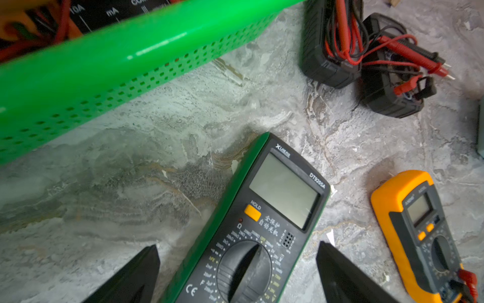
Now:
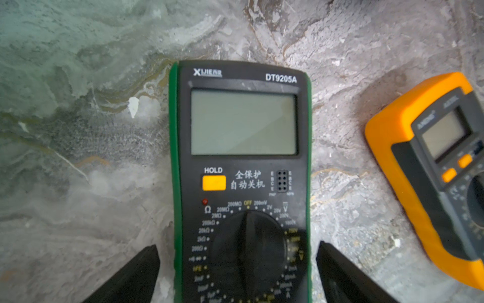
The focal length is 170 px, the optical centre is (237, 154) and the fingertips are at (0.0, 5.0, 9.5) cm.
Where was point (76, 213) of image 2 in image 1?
[190, 240]
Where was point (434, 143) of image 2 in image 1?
[413, 213]
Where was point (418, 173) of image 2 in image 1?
[404, 232]
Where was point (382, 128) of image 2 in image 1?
[384, 199]
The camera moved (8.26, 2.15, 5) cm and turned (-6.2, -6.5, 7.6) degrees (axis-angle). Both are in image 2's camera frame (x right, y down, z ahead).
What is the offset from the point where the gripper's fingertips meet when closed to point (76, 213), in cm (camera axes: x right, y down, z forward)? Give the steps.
Match in image 1: (190, 240)
Lens distortion: small
Without the rotation = (190, 240) rotated by (6.2, 6.5, -7.6) degrees = (222, 220)
Parallax in x = 222 - 76 = 146 px
Pixels from centre = 222 - 237 = -15 px
Depth = (focal length * move right - pixels from centre * move ahead) / parallax = (170 * 8.26 - (-15) * 5) / 146 = (1404.2 - (-75)) / 146 = 1479.2 / 146 = 10.1 cm
Right of the camera ≈ -9.6 cm
Down from the camera ≈ 3.3 cm
From the fingertips = (right, down, depth) - fingertips = (-9.6, 3.3, 10.1) - (0.0, 5.0, 9.5) = (-9.6, -1.7, 0.6) cm
If I closed now, would that point be between the fingertips? no
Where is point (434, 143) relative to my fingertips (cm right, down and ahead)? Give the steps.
Match in image 1: (413, 213)
Lens distortion: small, but non-square pixels can throw off triangulation
Depth by eye ≈ 11.3 cm
Right of the camera = (x - centre x) * depth / focal length = (434 - 237) * 11.3 / 170 = 13.1 cm
Down from the camera = (y - centre y) * depth / focal length = (143 - 154) * 11.3 / 170 = -0.7 cm
From the fingertips = (right, down, depth) - fingertips = (13.1, -0.7, 11.3) - (0.0, 5.0, 9.5) = (13.1, -5.7, 1.8) cm
If I closed now, would that point be between the fingertips? no
